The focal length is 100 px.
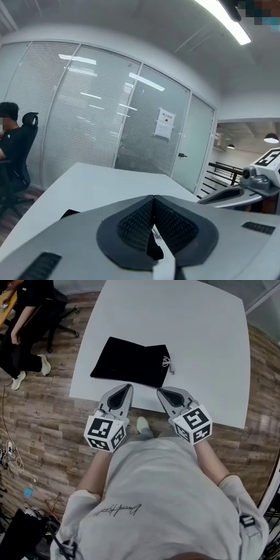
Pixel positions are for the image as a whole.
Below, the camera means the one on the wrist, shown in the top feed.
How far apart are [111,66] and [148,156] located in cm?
154.8

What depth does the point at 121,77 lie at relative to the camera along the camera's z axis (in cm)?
143.2

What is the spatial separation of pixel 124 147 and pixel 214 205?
143.3 centimetres

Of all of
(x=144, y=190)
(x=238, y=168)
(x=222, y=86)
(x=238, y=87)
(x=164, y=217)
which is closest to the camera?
(x=164, y=217)

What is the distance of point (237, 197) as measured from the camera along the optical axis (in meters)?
0.089

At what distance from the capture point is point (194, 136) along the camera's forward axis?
1.919 m

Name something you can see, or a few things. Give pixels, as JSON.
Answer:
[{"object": "bag", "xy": [69, 212]}]

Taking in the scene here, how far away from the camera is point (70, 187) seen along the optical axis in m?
0.483

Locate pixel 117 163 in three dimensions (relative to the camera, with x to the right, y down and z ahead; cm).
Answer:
(-34.3, 34.5, 147.1)

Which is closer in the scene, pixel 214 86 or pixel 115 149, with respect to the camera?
pixel 115 149

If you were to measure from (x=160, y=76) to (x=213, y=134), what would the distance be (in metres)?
1.818

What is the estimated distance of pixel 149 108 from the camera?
1578 mm

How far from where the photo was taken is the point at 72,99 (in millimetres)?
1257

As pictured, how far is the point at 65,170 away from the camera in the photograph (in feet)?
4.140

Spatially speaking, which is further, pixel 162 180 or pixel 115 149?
pixel 115 149

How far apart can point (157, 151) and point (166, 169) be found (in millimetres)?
393

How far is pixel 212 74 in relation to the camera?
2.037 m

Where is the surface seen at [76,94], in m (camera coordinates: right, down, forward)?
(-0.895, -0.644, 1.272)
